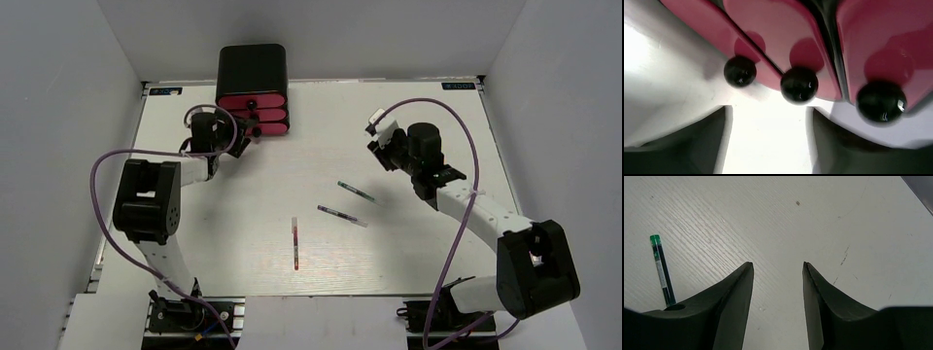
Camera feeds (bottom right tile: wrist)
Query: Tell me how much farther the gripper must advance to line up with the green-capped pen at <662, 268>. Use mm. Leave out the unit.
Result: 50
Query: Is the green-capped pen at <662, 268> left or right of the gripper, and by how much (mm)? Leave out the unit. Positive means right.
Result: -132
